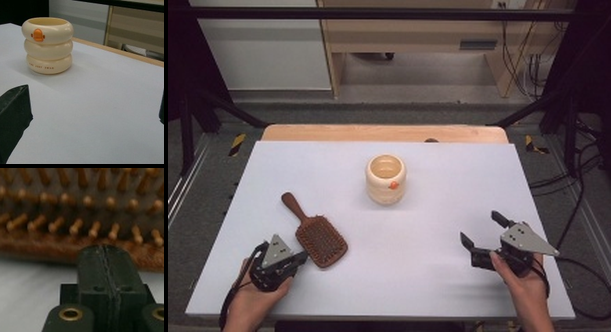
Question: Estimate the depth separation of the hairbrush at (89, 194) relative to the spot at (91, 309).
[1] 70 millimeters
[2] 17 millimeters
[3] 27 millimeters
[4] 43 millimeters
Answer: [3]

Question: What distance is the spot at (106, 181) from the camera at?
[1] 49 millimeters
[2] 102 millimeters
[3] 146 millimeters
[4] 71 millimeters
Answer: [2]

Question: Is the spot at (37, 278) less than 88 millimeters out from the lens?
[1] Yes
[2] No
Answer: [2]

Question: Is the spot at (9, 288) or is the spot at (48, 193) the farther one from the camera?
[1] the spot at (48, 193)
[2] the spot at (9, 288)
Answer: [2]

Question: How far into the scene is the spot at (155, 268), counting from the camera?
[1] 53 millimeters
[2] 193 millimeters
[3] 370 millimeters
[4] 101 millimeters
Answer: [4]

